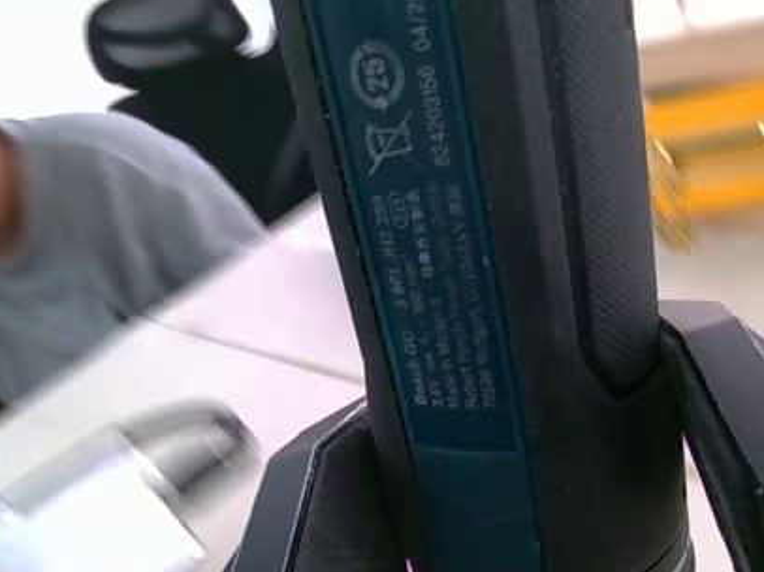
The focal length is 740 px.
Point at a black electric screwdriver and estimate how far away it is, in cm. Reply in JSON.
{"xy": [454, 27], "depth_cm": 5.9}
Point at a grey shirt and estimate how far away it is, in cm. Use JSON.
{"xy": [128, 219], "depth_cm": 87.8}
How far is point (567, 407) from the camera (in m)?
0.071
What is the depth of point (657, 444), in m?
0.080
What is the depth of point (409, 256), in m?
0.067
